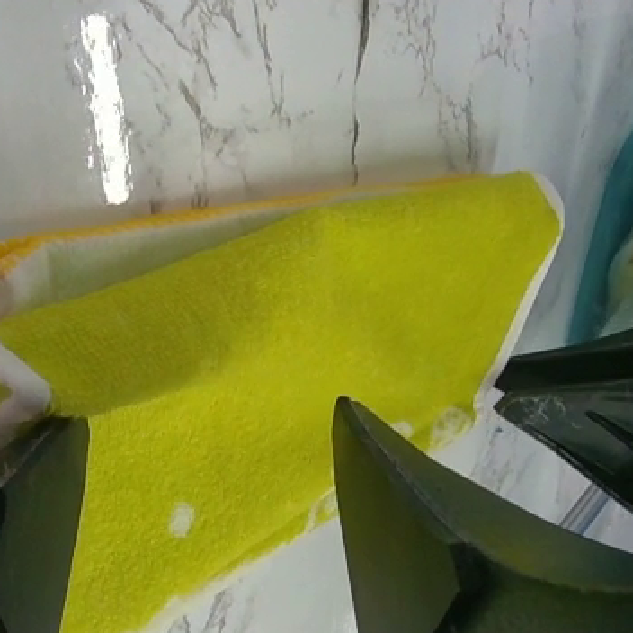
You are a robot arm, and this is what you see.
Input: Distance between end-effector fingertips and the towel located at <205, 365> (cm)?
Output: 1.8 cm.
